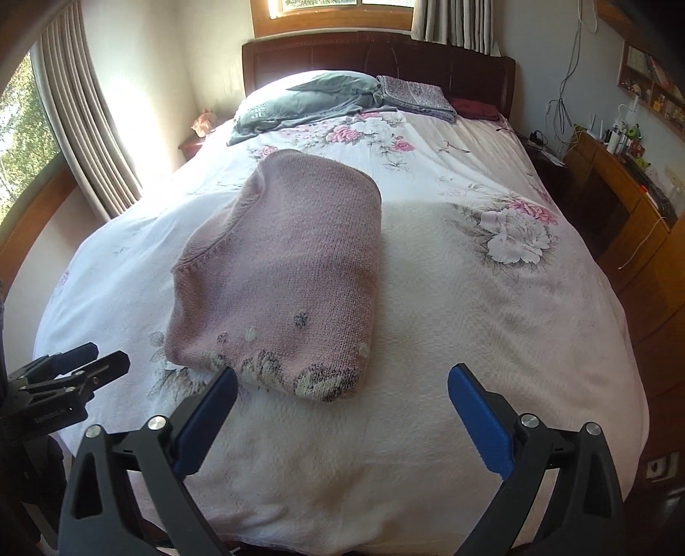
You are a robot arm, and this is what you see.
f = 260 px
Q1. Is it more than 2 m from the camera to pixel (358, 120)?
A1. No.

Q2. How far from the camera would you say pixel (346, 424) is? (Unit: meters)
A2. 0.208

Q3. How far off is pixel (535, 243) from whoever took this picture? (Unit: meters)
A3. 0.376

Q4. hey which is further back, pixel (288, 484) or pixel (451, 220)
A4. pixel (451, 220)

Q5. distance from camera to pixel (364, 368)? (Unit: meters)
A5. 0.191

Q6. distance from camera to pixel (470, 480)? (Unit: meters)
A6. 0.177

